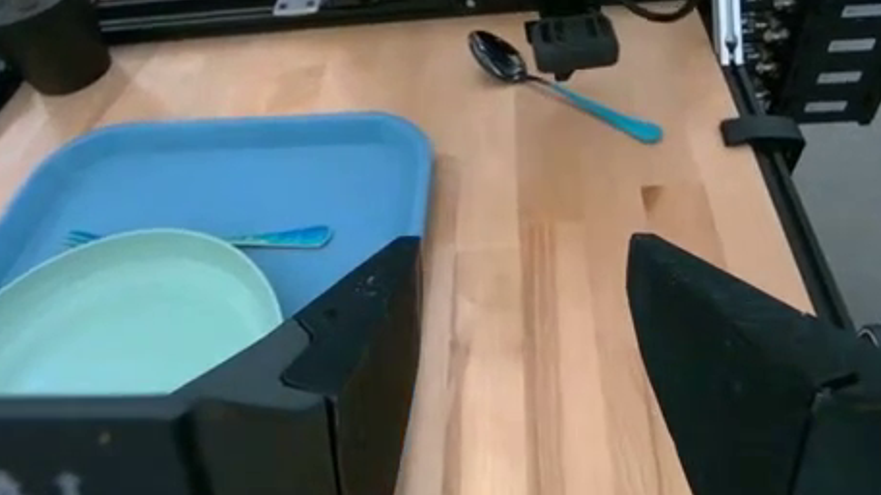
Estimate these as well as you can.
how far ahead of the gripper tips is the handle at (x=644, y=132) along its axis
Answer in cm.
About 39.2 cm.
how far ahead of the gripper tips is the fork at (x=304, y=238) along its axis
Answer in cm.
About 32.9 cm.
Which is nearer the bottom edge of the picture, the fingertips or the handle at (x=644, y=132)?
The fingertips.
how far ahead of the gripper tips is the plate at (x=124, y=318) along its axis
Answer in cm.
About 27.7 cm.
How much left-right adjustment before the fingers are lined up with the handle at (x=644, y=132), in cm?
Right 13.3 cm.
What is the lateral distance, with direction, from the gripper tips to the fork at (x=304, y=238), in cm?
Left 13.5 cm.
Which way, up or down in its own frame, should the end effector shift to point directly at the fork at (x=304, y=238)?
Down.
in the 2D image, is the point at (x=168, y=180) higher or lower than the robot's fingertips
Higher.
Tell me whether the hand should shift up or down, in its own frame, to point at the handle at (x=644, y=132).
Down.
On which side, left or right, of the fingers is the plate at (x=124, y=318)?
Left.
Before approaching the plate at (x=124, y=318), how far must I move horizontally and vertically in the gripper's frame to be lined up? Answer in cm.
Left 25.3 cm; down 19.9 cm.
